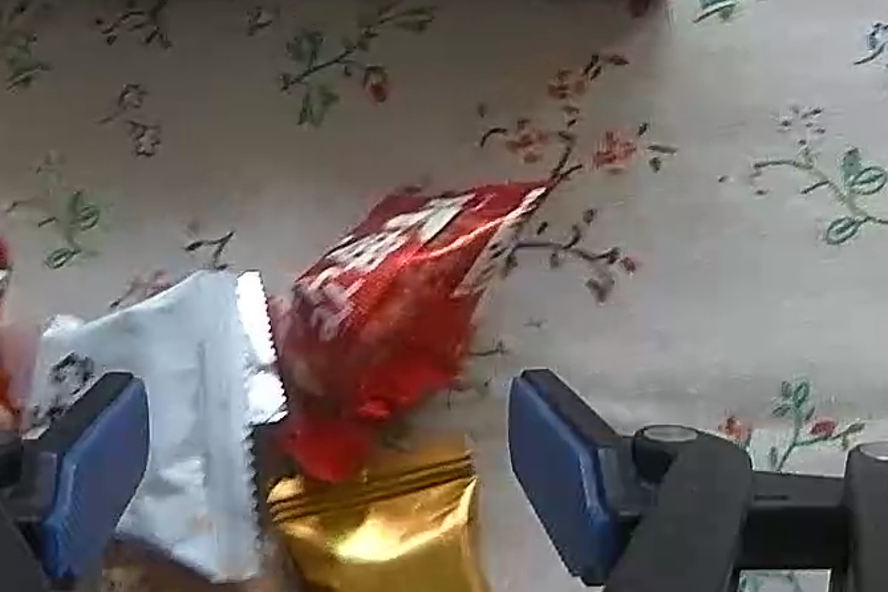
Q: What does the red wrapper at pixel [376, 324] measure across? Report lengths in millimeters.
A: 35 mm
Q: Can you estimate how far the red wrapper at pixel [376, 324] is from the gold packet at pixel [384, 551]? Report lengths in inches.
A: That's roughly 1.8 in.
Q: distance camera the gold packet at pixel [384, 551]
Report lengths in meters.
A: Close to 0.188 m.
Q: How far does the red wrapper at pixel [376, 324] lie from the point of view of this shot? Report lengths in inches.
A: It's 7.4 in away.
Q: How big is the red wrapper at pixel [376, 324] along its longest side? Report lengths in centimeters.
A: Best guess, 6.8 cm.
